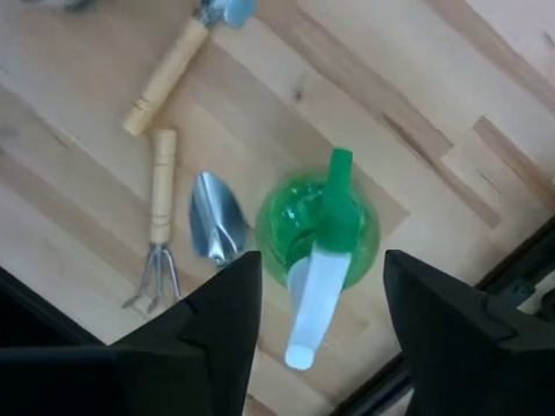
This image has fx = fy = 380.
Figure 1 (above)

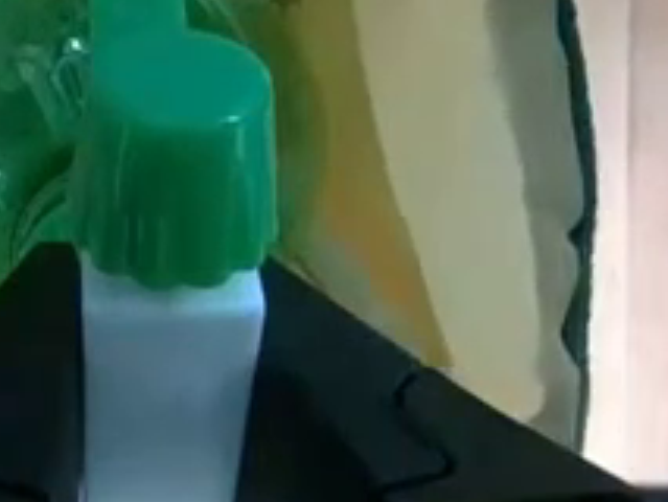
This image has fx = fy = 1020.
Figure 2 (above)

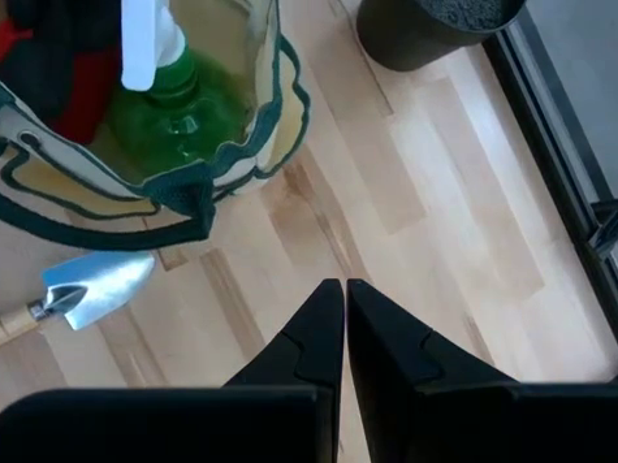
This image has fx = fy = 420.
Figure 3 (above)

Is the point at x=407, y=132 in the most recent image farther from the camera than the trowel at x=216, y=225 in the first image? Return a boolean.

true

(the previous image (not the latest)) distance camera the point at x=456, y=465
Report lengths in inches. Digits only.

2.7

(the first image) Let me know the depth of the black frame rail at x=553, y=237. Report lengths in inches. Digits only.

10.4

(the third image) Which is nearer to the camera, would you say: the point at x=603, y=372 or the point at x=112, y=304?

point at x=112, y=304

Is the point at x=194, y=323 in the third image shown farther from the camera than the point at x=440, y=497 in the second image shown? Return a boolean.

true

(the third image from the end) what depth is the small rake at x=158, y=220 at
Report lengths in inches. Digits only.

11.8

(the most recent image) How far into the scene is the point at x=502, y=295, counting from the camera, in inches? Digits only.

15.3

